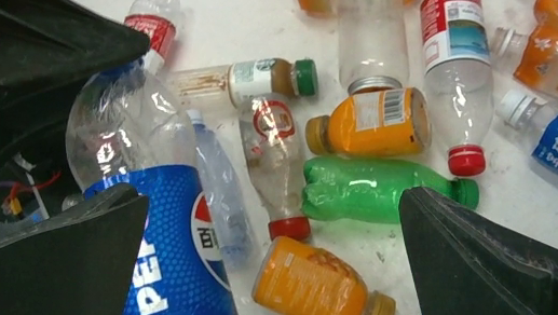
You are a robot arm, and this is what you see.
In this image, the depth of the spot at pixel (337,194) is roughly 418 millimetres.
Between the spot at pixel (535,2) and the spot at pixel (465,238), the one more in the foreground is the spot at pixel (465,238).
The distance separating the spot at pixel (337,194) and the spot at pixel (465,238) is roughly 319 millimetres.
Of the spot at pixel (471,247) and the spot at pixel (157,29), the one sitting further away is the spot at pixel (157,29).
The estimated depth of the spot at pixel (423,90) from the camera is 501 millimetres.
Seen from the camera, the spot at pixel (160,125) lies at a depth of 238 millimetres.
